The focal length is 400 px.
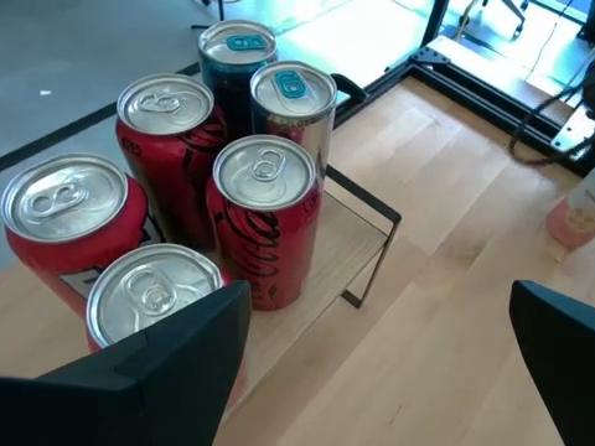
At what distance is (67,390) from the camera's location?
0.049 metres

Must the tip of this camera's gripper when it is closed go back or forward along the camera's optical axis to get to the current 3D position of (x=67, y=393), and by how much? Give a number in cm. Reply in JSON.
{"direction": "back", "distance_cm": 5.9}

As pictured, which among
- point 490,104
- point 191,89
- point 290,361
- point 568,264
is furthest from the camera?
point 490,104

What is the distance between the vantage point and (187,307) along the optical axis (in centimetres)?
8.9

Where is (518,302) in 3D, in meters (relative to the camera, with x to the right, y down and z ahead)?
(0.056, 0.020, 0.096)

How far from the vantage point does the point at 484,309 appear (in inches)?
18.61

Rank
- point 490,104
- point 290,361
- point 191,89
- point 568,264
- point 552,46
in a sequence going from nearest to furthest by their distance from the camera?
1. point 191,89
2. point 290,361
3. point 568,264
4. point 490,104
5. point 552,46

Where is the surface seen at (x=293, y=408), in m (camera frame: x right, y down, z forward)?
(-0.004, 0.187, 0.404)

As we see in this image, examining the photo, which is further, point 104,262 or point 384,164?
point 384,164

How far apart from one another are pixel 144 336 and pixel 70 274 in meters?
0.152

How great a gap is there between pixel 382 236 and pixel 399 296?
0.525ft

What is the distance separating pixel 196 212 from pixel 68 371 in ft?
0.724

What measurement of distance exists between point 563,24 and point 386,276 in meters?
3.154

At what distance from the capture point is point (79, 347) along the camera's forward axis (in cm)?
28.3

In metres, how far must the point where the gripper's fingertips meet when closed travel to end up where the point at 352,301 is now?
0.371

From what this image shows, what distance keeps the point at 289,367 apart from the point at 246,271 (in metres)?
0.219

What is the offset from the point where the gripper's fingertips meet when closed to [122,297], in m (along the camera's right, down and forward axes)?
(-0.095, 0.012, 0.070)

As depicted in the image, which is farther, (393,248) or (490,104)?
(490,104)

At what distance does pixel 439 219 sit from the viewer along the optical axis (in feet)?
1.801

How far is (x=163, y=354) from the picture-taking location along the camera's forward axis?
68mm

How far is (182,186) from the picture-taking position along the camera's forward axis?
25.6 centimetres

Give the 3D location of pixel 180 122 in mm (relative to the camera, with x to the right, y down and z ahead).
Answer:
(-67, -58, 239)

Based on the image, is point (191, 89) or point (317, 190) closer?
point (317, 190)

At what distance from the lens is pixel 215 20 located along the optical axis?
2.354 m

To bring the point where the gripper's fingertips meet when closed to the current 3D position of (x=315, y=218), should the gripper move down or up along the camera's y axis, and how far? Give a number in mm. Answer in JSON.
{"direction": "up", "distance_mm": 23}

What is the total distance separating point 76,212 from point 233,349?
5.61 inches

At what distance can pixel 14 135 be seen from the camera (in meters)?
1.737
